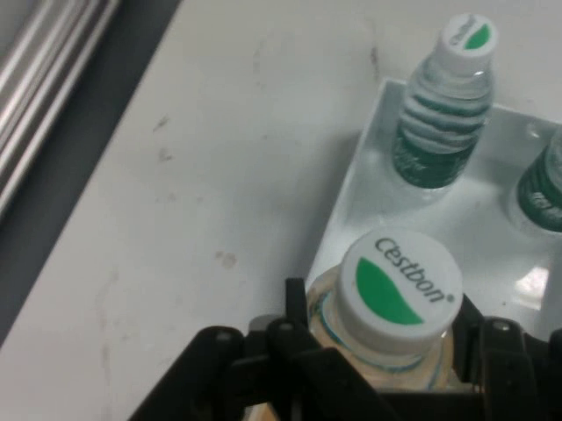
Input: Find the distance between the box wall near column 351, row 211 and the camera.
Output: around 18.6 inches
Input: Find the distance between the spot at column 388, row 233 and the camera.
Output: around 6.2 inches
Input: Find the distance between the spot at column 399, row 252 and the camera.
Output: around 6.0 inches
